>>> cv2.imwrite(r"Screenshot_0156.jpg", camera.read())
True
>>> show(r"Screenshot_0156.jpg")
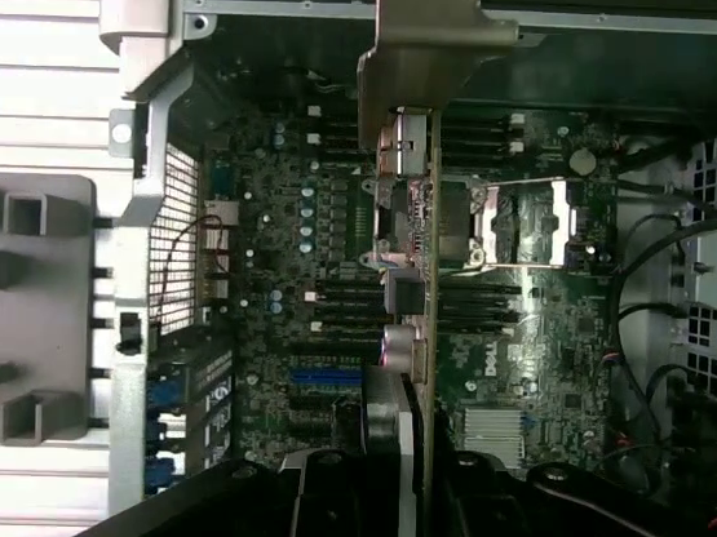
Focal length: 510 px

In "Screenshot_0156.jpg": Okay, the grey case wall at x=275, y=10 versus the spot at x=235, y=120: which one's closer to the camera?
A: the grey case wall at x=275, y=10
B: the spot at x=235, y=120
A
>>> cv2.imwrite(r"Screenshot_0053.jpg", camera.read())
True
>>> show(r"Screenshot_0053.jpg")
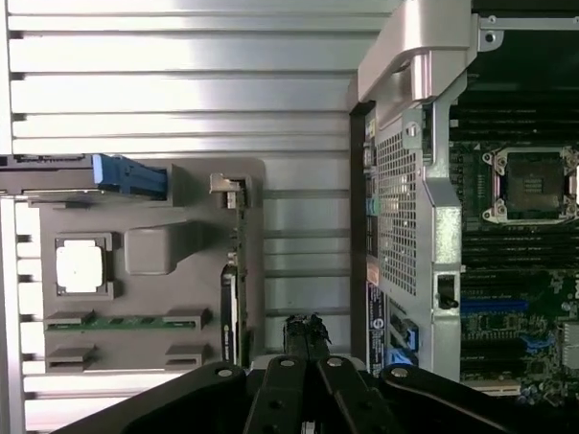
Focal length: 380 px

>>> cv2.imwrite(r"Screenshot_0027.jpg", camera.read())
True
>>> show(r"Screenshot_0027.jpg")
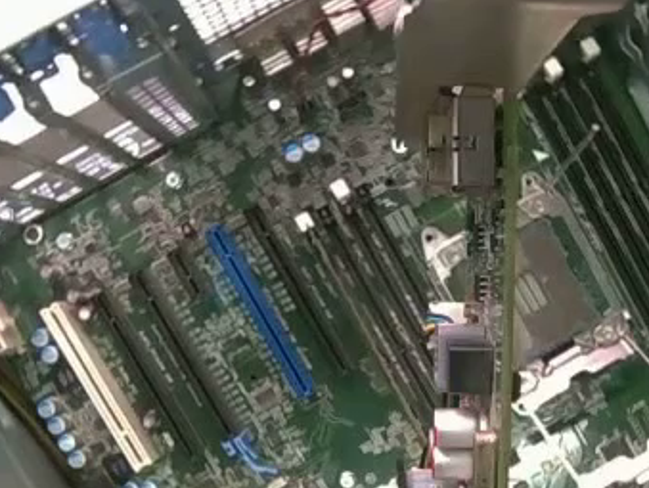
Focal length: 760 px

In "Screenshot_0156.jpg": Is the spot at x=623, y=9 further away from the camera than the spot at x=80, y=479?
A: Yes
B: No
B
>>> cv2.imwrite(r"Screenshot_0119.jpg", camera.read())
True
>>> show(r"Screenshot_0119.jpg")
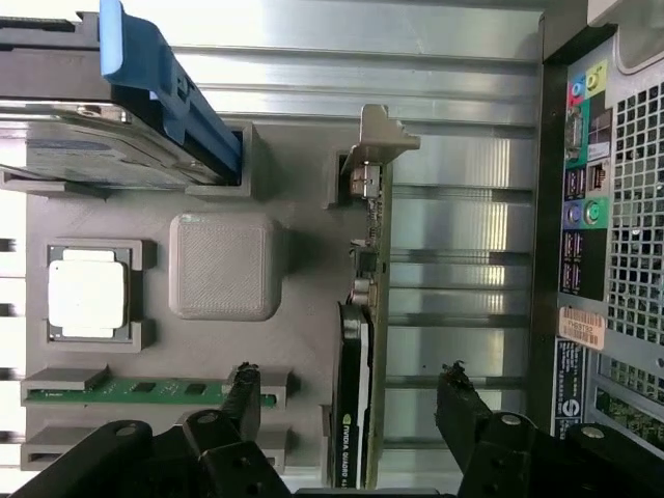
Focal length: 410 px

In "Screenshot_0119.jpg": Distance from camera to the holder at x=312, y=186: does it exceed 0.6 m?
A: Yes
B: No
B
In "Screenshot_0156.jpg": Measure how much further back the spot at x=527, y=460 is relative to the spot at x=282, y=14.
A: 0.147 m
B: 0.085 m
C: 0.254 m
A
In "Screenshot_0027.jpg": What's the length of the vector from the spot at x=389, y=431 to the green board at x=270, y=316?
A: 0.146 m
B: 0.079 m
B
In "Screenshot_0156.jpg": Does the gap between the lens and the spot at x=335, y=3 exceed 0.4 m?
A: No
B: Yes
A
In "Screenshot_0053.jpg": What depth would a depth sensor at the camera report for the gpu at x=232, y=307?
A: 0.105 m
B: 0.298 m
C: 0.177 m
B
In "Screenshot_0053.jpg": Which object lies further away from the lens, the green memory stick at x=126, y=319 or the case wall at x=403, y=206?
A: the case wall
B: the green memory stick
B
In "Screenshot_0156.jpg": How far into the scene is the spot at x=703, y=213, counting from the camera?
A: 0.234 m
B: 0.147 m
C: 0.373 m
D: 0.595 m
C
